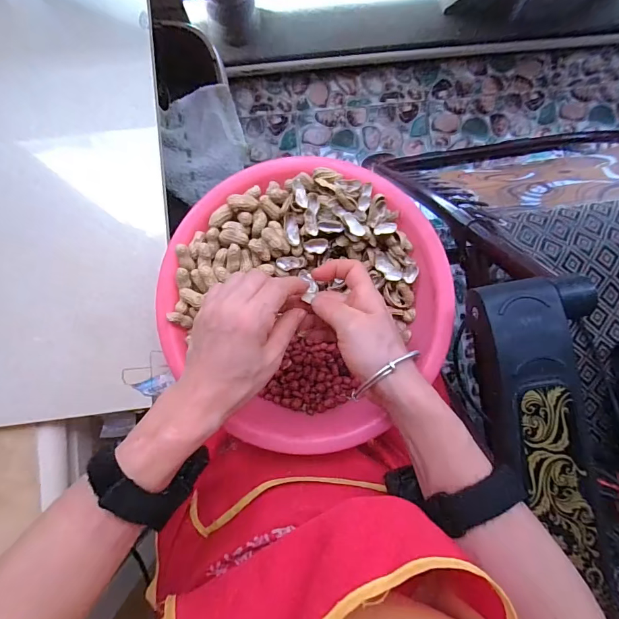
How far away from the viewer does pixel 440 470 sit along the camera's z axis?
261 mm

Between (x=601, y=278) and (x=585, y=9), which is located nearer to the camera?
(x=601, y=278)

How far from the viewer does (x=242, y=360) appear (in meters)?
0.266

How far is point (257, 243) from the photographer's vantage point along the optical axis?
1.191ft

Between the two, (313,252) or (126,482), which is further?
(313,252)

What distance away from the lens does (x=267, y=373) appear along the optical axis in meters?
0.279

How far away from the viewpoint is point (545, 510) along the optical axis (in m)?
0.274

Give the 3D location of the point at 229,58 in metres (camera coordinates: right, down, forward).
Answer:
(-0.177, -0.558, 0.856)

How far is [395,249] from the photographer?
36.1cm

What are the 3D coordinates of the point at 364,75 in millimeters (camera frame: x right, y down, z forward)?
(126, -536, 885)

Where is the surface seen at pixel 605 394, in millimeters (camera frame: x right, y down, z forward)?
(343, 98, 447)

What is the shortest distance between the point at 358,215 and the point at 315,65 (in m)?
0.701

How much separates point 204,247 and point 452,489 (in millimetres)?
282

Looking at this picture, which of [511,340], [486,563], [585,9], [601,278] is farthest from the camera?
[585,9]

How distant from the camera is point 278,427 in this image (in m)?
0.356

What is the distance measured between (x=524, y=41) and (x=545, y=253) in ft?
2.351

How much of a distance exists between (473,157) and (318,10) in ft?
1.548

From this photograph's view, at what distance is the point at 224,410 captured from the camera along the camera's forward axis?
26.7cm

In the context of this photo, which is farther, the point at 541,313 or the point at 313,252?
the point at 313,252

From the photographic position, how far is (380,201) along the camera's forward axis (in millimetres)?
353

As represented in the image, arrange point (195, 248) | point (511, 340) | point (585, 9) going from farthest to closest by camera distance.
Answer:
1. point (585, 9)
2. point (195, 248)
3. point (511, 340)

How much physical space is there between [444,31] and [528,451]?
0.933 m

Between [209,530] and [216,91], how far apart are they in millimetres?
638
